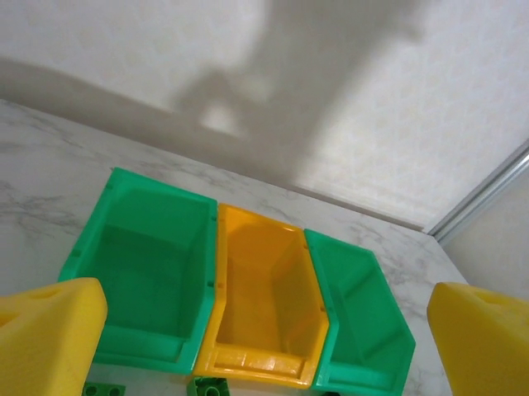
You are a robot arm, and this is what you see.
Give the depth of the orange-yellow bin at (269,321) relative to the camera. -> 38.6 centimeters
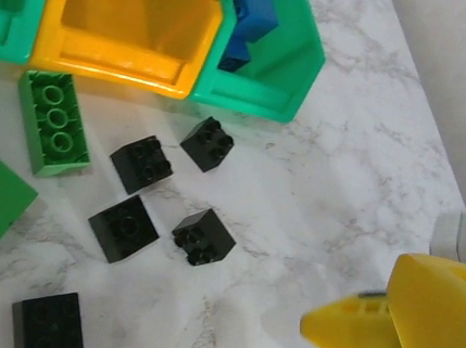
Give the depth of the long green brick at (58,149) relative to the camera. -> 25.8 centimeters
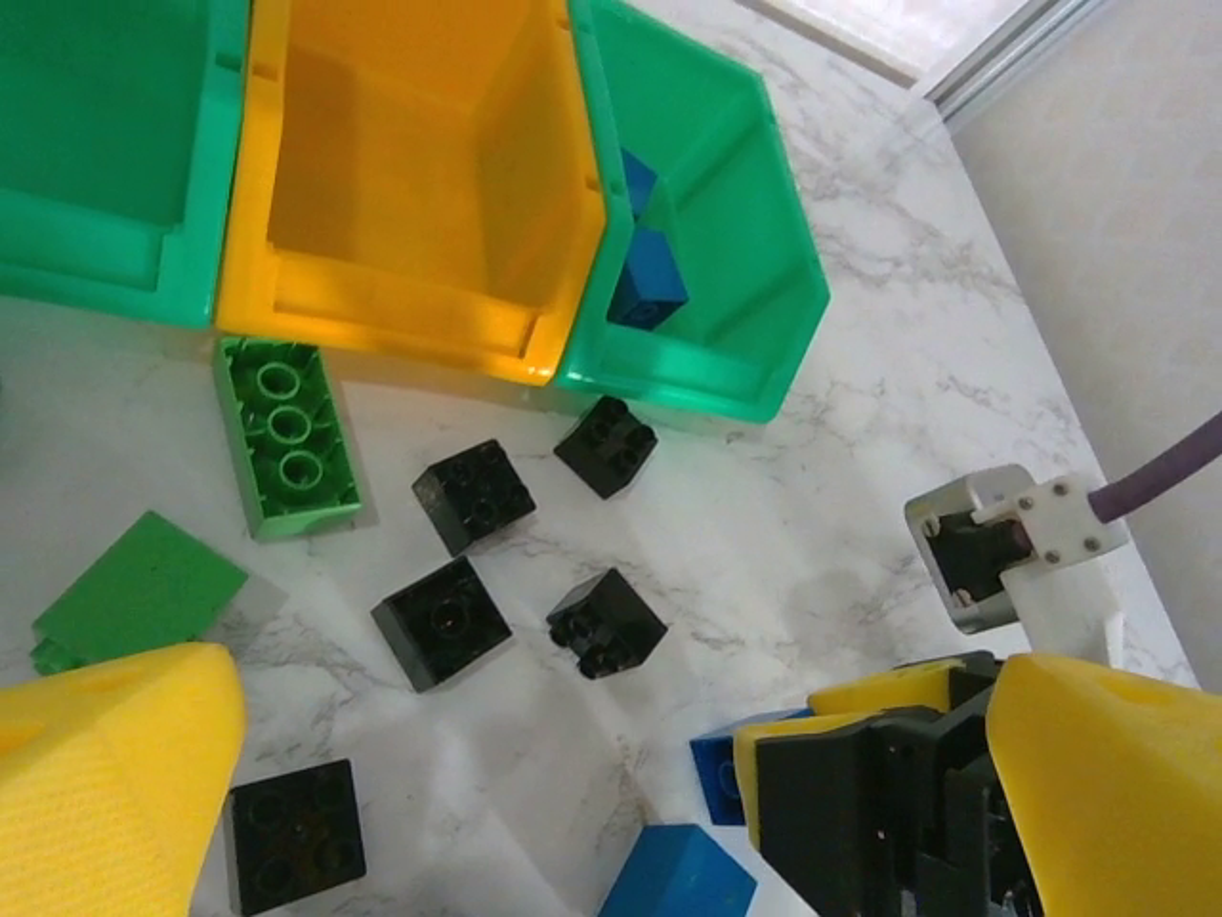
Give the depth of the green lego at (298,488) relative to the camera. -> 23.4 centimeters
